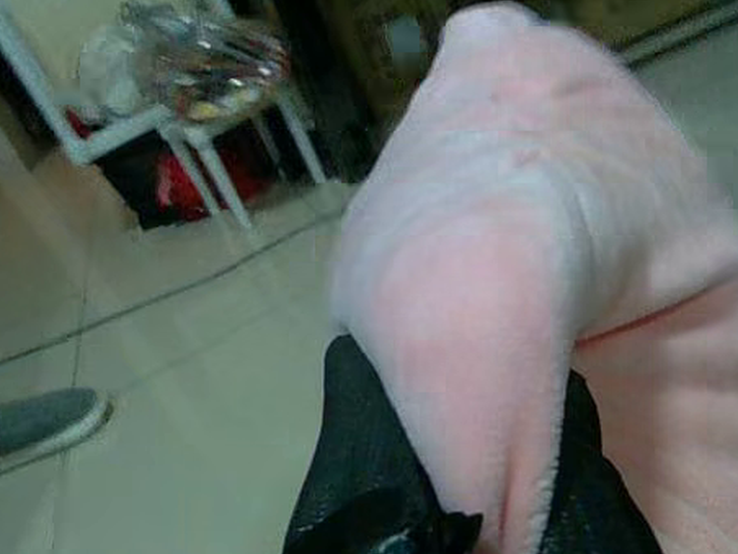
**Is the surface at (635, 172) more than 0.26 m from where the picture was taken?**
no

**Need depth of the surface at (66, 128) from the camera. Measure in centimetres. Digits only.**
163.2

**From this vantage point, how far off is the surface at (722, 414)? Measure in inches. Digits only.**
4.4

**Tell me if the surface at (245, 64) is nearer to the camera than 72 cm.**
no

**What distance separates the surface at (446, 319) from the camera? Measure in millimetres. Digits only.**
65

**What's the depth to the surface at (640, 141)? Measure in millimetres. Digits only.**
140

